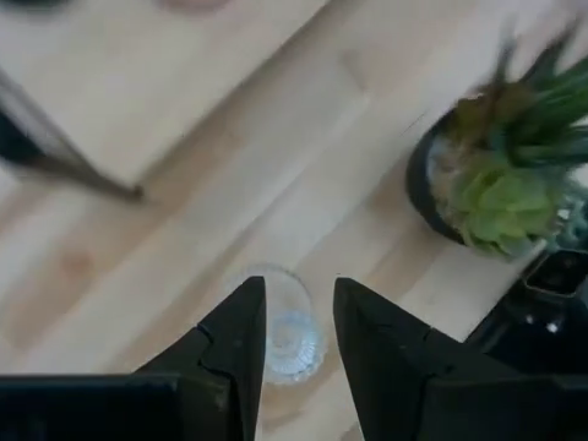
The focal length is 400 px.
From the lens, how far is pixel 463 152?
0.258 meters

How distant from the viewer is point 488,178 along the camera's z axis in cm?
25.6

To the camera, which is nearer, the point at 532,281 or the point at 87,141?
the point at 87,141

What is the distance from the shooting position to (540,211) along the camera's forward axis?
247 mm

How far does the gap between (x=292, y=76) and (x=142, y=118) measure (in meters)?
0.119

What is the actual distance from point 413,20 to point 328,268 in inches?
8.23

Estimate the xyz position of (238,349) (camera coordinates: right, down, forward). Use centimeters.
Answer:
(-0.9, 2.1, 6.4)

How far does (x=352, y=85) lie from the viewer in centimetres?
31.3

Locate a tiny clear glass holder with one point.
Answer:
(290,330)

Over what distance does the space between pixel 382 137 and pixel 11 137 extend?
27.0 cm

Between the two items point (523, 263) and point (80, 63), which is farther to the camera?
point (523, 263)

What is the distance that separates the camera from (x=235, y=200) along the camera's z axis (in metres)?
0.296

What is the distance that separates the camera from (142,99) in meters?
0.246

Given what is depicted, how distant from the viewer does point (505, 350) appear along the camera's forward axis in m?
0.337

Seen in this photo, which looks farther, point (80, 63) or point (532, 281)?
point (532, 281)

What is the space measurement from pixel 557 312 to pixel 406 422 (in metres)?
0.324

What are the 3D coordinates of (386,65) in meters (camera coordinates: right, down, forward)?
(0.072, -0.122, 0.318)

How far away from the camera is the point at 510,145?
0.817 feet
